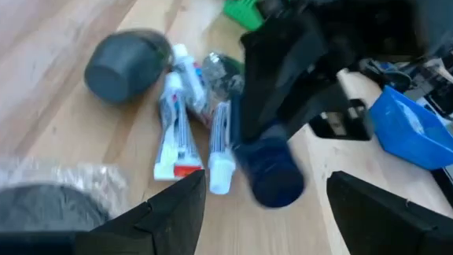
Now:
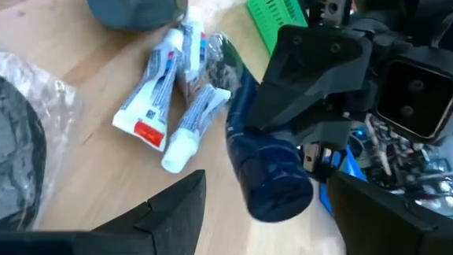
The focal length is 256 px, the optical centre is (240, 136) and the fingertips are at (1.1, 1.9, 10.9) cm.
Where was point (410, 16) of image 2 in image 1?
out of view
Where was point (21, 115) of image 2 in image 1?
[86, 205]
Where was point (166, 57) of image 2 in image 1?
[172, 101]
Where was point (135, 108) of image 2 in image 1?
[167, 156]
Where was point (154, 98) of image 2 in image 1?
[178, 140]
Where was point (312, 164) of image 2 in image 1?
[342, 128]
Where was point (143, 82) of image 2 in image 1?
[164, 131]
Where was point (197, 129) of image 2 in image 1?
[226, 147]
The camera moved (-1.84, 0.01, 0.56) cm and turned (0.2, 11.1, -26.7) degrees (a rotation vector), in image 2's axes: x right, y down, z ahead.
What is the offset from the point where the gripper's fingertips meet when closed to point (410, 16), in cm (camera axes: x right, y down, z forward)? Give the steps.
Same point in image 1: out of view, so can't triangulate
Depth by eye ≈ 17.8 cm
Right of the camera ≈ 12.0 cm
Down from the camera ≈ -8.5 cm
From the fingertips = (right, down, depth) - fingertips = (12.0, -8.5, 17.8) - (1.1, 1.9, 10.9) = (10.9, -10.4, 6.9) cm
If I closed now, would that point be between the fingertips? no
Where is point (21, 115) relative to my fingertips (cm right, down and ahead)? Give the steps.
Same point in image 1: (86, 205)
Lens distortion: small
With the camera's turn undone = (86, 205) rotated by (-0.2, -11.1, 26.7) degrees = (-9, 115)
Parallax in x = -9 - 21 = -30 px
Pixels from centre = -9 - 240 = -249 px
Depth = (focal length * move right - pixels from centre * move ahead) / parallax = (256 * (-1.84) - (-249) * 0.56) / (-30) = (-471.04 - (-139.44)) / (-30) = -331.6 / (-30) = 11.1 cm
Right of the camera = (x - centre x) * depth / focal length = (21 - 240) * 11.1 / 256 = -9.5 cm
Down from the camera = (y - centre y) * depth / focal length = (115 - 136) * 11.1 / 256 = -0.9 cm
From the fingertips = (right, down, depth) - fingertips = (-9.5, -0.9, 11.1) - (1.1, 1.9, 10.9) = (-10.6, -2.8, 0.2) cm
If I closed now, would that point be between the fingertips? no
